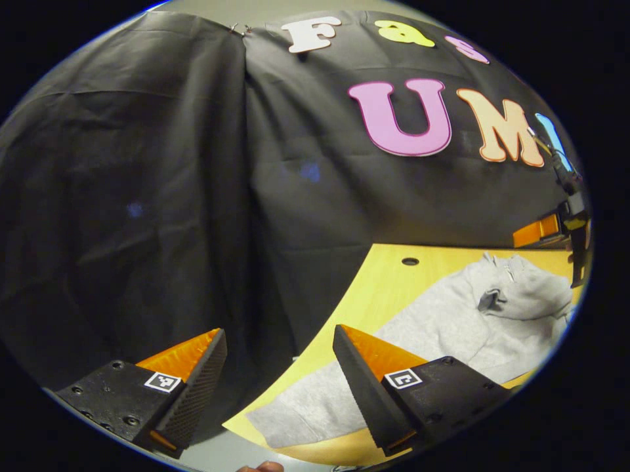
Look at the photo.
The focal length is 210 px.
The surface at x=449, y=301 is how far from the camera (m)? Its depth is about 0.357m.
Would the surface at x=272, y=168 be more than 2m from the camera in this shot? nope
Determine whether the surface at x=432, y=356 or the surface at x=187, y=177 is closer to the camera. Going with the surface at x=432, y=356.
